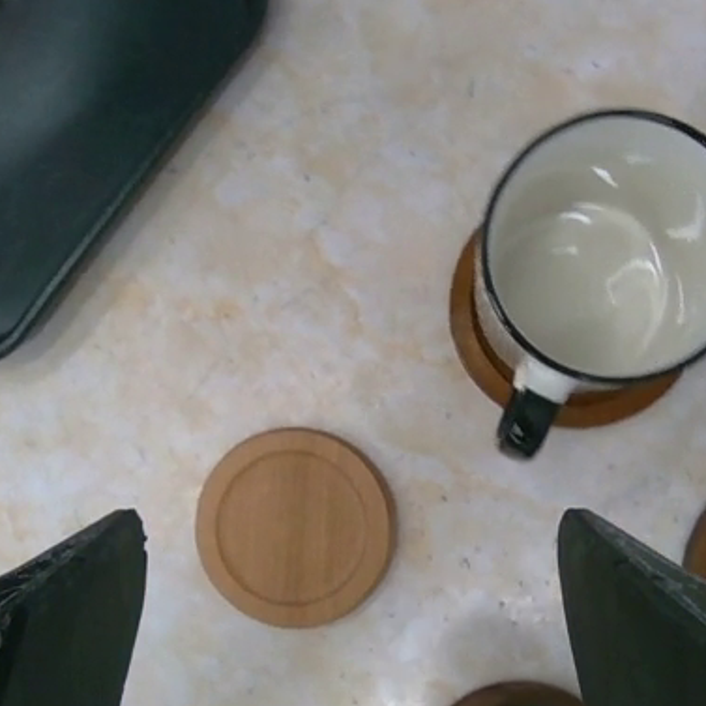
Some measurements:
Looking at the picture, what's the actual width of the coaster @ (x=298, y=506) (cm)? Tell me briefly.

9.0 centimetres wide.

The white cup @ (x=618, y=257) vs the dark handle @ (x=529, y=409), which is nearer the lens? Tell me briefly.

The dark handle, it seems.

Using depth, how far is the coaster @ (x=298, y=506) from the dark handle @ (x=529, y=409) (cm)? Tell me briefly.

About 13.5 centimetres.

